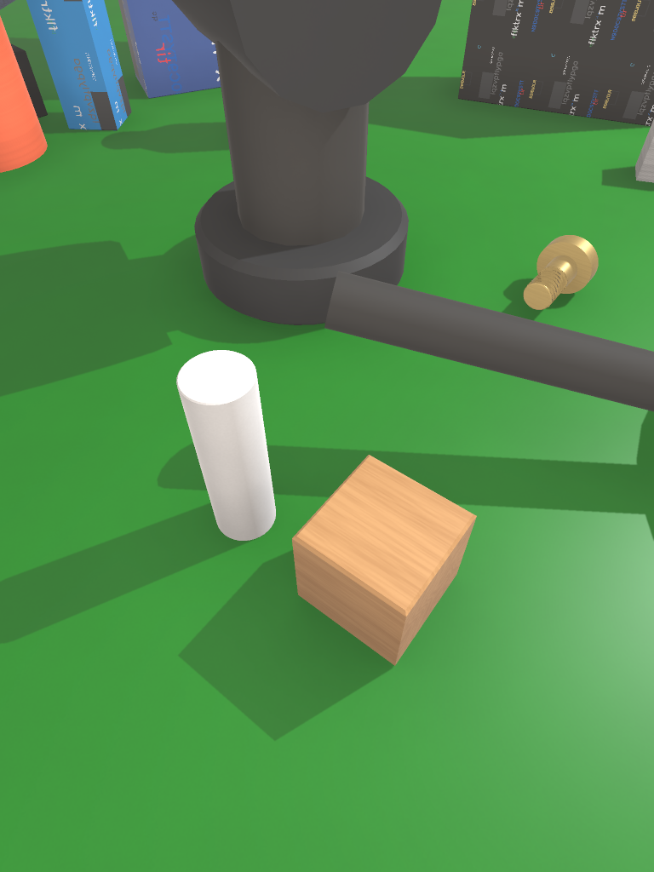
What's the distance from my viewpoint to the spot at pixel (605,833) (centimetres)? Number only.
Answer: 16.4
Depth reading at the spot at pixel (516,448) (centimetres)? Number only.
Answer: 25.5
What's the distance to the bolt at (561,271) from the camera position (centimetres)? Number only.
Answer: 30.4
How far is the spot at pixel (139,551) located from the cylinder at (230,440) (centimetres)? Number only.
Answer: 7.5
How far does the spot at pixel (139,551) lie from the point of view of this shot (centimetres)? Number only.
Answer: 22.4
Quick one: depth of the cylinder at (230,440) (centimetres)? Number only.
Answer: 18.0
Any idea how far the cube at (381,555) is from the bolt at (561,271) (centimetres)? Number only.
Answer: 20.9
